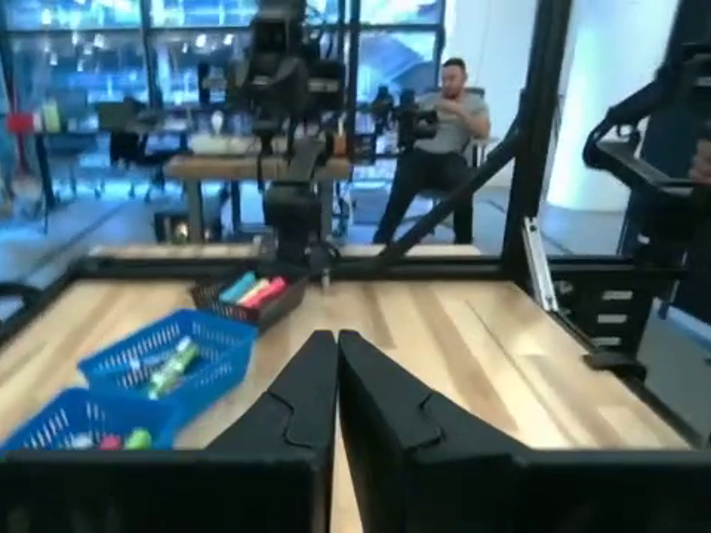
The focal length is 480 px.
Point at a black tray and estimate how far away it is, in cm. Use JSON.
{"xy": [209, 295], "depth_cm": 65.5}
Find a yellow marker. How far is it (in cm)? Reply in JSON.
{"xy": [262, 283], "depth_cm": 70.8}
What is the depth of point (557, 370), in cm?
53.6
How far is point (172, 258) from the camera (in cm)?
85.7
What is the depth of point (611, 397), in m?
0.488
